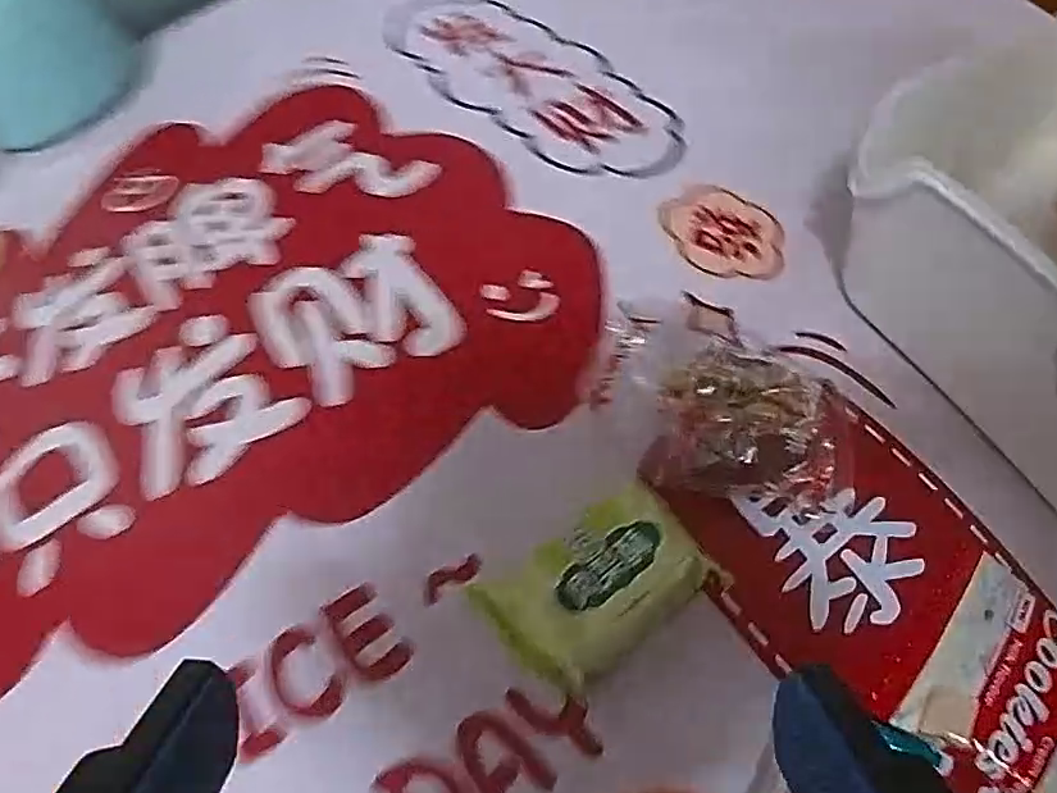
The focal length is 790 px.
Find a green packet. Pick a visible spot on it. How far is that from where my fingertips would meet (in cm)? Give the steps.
Where the fingertips would meet: at (494, 670), depth ~ 13.1 cm
Green packet: at (591, 592), depth ~ 22.6 cm
Forward = object depth - fingertip depth = 22.6 - 13.1 = 9.5 cm
Right of the fingertips ~ 2.8 cm
Down from the fingertips ~ 0.2 cm
Straight-line distance = sqrt(forward**2 + right**2 + down**2) = sqrt(9.5**2 + 2.8**2 + 0.2**2) = 9.9 cm
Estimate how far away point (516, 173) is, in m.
0.342
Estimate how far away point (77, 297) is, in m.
0.336
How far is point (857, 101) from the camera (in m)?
0.357
